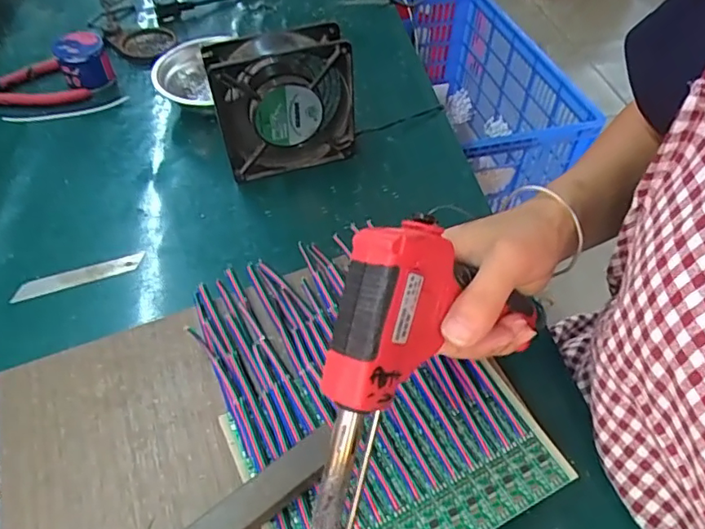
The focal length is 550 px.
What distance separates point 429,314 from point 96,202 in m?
0.36

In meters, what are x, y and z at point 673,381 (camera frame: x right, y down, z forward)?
(0.143, 0.052, 0.243)

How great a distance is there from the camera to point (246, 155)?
50.6 cm

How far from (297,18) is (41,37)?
32.8cm

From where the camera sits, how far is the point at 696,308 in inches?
9.05

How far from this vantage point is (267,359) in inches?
13.76

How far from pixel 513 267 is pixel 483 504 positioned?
131mm

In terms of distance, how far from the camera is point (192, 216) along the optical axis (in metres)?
0.49

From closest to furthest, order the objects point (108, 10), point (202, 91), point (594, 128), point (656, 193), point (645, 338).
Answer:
1. point (645, 338)
2. point (656, 193)
3. point (202, 91)
4. point (108, 10)
5. point (594, 128)

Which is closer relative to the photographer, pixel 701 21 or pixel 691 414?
pixel 691 414

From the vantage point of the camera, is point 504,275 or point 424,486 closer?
point 504,275

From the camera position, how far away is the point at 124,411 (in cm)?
33.7

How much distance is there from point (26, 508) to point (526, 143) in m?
0.98

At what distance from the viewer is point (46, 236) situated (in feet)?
1.54

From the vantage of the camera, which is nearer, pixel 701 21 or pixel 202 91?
pixel 701 21

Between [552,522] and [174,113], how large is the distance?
0.51 metres

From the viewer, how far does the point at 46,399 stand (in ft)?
1.13

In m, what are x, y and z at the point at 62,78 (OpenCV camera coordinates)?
(-0.324, -0.208, 0.612)

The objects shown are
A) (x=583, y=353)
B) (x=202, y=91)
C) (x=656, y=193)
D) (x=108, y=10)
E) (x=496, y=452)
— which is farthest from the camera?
(x=108, y=10)

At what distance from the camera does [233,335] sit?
364 mm

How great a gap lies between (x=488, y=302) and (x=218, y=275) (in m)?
0.25

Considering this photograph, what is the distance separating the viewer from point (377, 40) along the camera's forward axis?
2.271 feet

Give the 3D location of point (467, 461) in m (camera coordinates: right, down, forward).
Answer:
(0.066, 0.113, 0.313)
